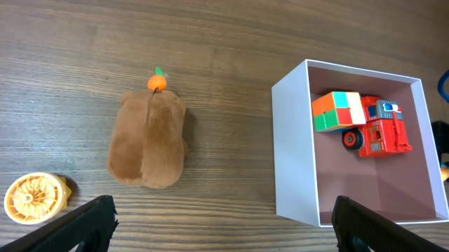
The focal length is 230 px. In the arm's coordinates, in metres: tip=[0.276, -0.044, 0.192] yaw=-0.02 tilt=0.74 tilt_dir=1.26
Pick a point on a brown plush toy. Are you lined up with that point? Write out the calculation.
Brown plush toy: pixel (146, 140)
Where the gripper would land if lowered straight down: (182, 191)
Gap right in the picture ≈ -0.042 m
Gap up in the picture ≈ 0.047 m
Picture right, in the arm's axes = (cos(yaw), sin(yaw)) = (cos(-0.02), sin(-0.02)) = (1.000, -0.020)
Picture up, in the arm's axes = (-sin(yaw), cos(yaw)) = (0.020, 1.000)
Move = gap right * picture right + gap up * picture up = -0.042 * (1.000, -0.020) + 0.047 * (0.020, 1.000) = (-0.041, 0.048) m
Goal = tip + move = (0.276, -0.044) + (-0.041, 0.048) = (0.235, 0.004) m
Distance to move = sqrt((-0.041)^2 + 0.048^2) = 0.063 m
Lined up (within 0.02 m)? 0.063 >= 0.02, so no
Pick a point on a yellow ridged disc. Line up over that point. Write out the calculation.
Yellow ridged disc: pixel (29, 197)
Where the gripper would land if lowered straight down: (182, 191)
Gap right in the picture ≈ -0.154 m
Gap up in the picture ≈ -0.005 m
Picture right, in the arm's axes = (cos(yaw), sin(yaw)) = (cos(-0.02), sin(-0.02)) = (1.000, -0.020)
Picture up, in the arm's axes = (-sin(yaw), cos(yaw)) = (0.020, 1.000)
Move = gap right * picture right + gap up * picture up = -0.154 * (1.000, -0.020) + (-0.005) * (0.020, 1.000) = (-0.154, -0.002) m
Goal = tip + move = (0.276, -0.044) + (-0.154, -0.002) = (0.122, -0.046) m
Distance to move = sqrt((-0.154)^2 + (-0.002)^2) = 0.154 m
Lined up already (within 0.02 m)? 0.154 >= 0.02, so no
